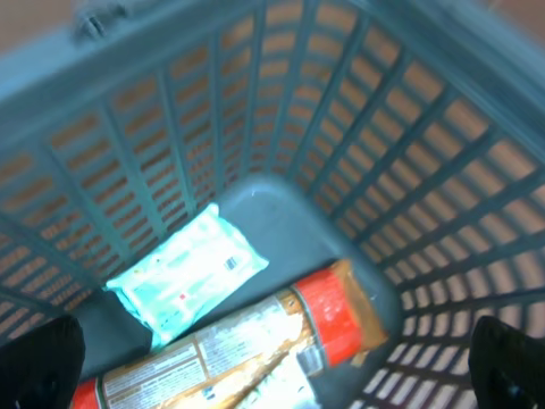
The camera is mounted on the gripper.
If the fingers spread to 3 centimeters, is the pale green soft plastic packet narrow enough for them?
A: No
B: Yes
A

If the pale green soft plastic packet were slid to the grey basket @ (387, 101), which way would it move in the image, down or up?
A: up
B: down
A

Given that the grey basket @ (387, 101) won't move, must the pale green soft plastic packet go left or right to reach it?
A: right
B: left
A

